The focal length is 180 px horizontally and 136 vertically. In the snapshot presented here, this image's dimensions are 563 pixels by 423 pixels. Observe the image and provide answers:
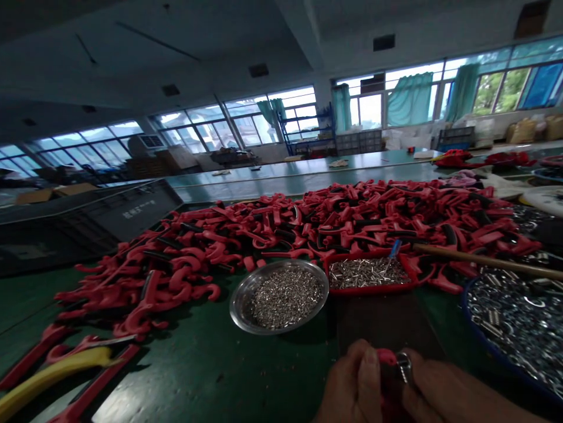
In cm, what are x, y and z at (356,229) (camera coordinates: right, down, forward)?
(20.4, 6.6, 46.4)

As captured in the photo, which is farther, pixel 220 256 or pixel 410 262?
pixel 220 256

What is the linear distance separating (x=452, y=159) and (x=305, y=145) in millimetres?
5203

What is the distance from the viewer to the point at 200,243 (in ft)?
2.001

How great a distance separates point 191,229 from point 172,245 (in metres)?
0.069

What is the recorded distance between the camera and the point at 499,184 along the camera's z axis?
53.2cm

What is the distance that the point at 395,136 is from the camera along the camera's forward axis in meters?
4.521

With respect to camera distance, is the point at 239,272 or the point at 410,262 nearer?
the point at 410,262

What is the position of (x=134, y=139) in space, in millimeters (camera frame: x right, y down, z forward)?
(-4524, -3025, 7018)

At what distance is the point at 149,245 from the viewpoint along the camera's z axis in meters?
0.582

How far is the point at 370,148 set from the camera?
182.48 inches

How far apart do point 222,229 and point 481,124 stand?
644.4 centimetres

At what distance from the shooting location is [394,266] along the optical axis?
35.8cm

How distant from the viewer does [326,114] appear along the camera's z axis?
464.3cm

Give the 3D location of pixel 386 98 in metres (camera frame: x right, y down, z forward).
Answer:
(2.813, -4.049, 4.493)

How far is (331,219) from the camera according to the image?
0.560 meters

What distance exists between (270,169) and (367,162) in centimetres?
334.1

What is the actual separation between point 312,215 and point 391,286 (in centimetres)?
36.9

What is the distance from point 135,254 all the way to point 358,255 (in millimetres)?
555

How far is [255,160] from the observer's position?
7077 mm
